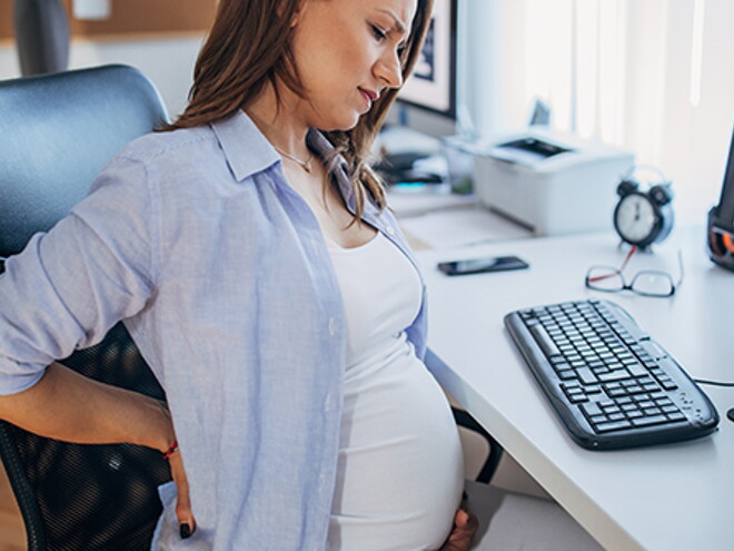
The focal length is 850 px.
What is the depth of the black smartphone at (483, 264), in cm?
161.0
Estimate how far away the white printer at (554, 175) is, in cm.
187.9
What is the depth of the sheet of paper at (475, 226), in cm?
200.4
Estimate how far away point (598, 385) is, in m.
1.071
